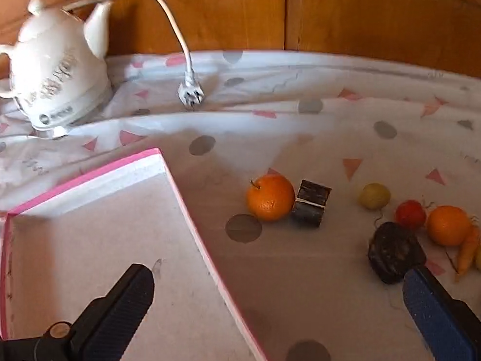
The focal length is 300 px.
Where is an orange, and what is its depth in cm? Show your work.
Position in the image: (270, 196)
Endpoints: (247, 205), (293, 190)
Size in pixels = √((293 - 247)² + (205 - 190)²) = 48 px
Actual size ≈ 4.0 cm
Depth = focal length · actual size / size in pixels = 300 · 4.0 / 48 = 25.0 cm
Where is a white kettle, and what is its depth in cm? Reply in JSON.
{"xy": [60, 82], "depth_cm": 30.2}
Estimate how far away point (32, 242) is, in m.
0.22
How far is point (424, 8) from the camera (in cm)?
38.1
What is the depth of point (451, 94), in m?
0.43
